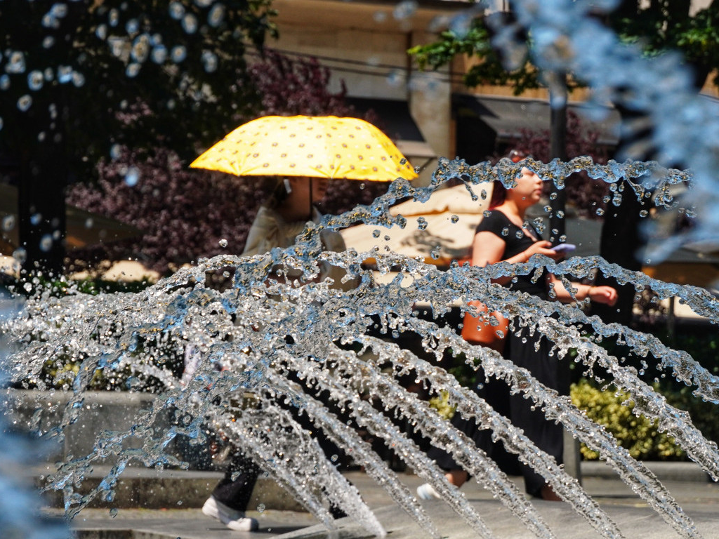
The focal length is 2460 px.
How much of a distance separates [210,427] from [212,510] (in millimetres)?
390

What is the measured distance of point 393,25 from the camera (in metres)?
47.8

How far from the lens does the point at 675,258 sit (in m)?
26.4

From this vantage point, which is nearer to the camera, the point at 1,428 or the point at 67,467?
the point at 1,428

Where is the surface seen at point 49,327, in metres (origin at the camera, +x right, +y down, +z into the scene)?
(-1.42, 0.27, 11.27)

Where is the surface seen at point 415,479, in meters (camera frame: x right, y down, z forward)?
(0.34, 1.28, 14.93)

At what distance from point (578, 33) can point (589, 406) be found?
46.0ft

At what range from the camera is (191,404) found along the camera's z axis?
9.38 meters

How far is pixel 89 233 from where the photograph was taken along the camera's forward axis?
27778 mm

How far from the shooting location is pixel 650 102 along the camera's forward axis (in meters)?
3.26

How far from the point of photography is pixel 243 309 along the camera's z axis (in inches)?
371

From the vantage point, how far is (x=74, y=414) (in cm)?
810

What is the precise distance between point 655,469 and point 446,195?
7643mm

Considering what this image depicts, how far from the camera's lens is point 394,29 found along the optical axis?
48.5 metres

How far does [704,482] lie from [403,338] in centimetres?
362

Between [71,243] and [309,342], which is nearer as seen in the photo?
[309,342]

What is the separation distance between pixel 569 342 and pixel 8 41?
14.8m

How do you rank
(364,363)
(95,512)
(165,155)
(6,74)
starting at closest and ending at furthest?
(364,363)
(95,512)
(6,74)
(165,155)

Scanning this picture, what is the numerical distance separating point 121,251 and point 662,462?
66.4 ft

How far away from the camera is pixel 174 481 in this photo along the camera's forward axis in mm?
11725

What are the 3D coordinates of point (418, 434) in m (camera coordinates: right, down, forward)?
(0.38, 1.08, 16.00)

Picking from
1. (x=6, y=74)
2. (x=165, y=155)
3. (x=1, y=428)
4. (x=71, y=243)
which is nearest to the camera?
(x=1, y=428)

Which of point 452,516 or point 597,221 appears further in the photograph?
point 597,221
